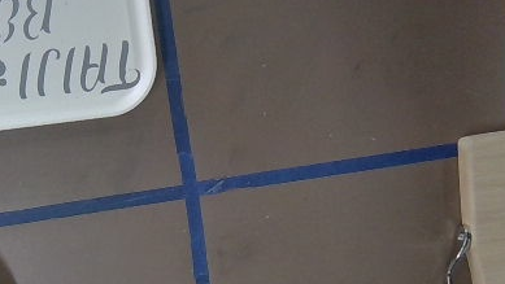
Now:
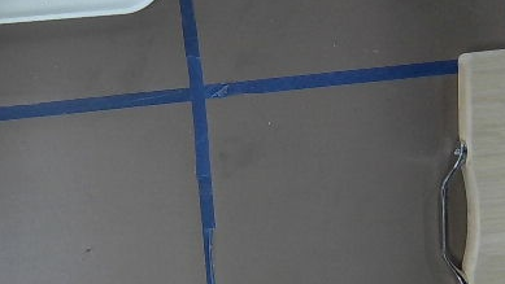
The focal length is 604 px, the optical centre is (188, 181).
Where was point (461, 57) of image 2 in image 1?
[461, 141]
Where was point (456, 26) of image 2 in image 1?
[454, 110]
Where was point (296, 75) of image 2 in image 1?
[293, 167]
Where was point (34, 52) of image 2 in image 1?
[17, 157]
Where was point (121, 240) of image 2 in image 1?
out of view
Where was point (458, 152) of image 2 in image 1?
[462, 237]
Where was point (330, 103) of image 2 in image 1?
[329, 193]
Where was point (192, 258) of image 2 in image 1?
out of view
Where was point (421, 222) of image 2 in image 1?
out of view
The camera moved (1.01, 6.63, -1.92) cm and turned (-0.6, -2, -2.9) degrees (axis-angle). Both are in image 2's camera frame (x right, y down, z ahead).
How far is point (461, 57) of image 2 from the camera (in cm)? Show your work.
Match in image 1: (461, 141)
Lens distortion: small
Corrected for the turn = (461, 141) rotated by (0.6, 2, 2.9) degrees = (489, 149)
Shift in y = 149 - 57 = 92 px
Pixels from centre = 149 - 181 = -32 px
Depth = (focal length * move down - pixels from centre * move ahead) / shift = (604 * 6.63 - (-32) * (-1.92)) / 92 = (4004.52 - 61.44) / 92 = 3943.08 / 92 = 42.9 cm
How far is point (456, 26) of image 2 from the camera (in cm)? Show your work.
Match in image 1: (454, 110)
Lens distortion: small
Corrected for the turn = (454, 110) rotated by (0.6, 2, 2.9) degrees = (483, 117)
Shift in y = 117 - 26 = 91 px
Pixels from centre = 117 - 181 = -64 px
Depth = (focal length * move down - pixels from centre * move ahead) / shift = (604 * 6.63 - (-64) * (-1.92)) / 91 = (4004.52 - 122.88) / 91 = 3881.64 / 91 = 42.7 cm
